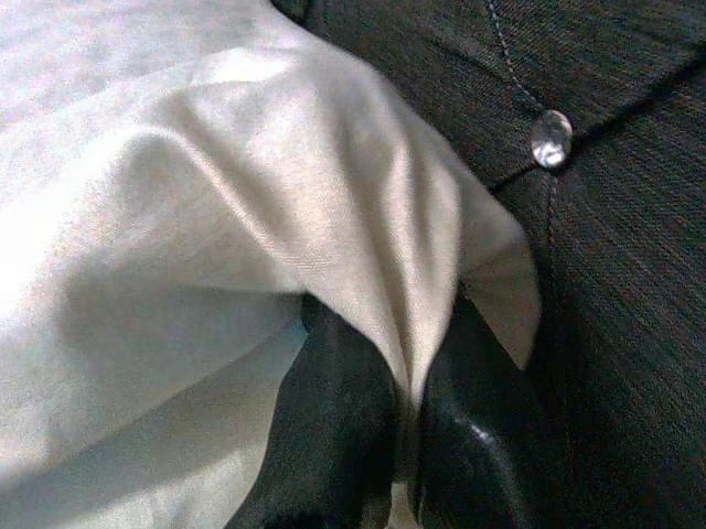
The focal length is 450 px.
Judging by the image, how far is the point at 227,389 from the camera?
9.1 cm

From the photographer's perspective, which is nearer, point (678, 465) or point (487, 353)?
point (487, 353)

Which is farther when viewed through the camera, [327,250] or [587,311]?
[587,311]

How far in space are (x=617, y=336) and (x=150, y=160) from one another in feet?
0.435

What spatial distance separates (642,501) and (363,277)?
134 millimetres

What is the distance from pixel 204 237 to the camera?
0.232 feet

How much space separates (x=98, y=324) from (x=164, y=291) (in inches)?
0.43

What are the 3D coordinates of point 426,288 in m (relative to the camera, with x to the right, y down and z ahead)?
(0.011, 0.004, 0.068)

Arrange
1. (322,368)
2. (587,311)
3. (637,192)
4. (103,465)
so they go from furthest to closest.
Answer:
(587,311) > (637,192) > (103,465) > (322,368)

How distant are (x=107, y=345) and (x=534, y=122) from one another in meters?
0.134

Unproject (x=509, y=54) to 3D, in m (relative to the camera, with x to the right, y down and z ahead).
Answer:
(0.050, -0.066, 0.144)

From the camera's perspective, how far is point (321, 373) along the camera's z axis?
6.3 cm

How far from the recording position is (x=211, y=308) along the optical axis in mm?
77

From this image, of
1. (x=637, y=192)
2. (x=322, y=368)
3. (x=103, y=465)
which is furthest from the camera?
(x=637, y=192)

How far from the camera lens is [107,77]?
12.1cm

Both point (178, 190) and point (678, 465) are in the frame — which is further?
point (678, 465)

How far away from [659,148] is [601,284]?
0.042 meters

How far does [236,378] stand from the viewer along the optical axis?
0.091 m

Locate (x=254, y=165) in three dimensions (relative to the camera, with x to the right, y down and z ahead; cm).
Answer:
(-1.6, -1.5, 7.3)

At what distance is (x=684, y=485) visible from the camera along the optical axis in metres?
0.124

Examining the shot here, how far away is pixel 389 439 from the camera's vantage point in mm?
61

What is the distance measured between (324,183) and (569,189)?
0.098 meters

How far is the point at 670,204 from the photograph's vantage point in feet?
0.361
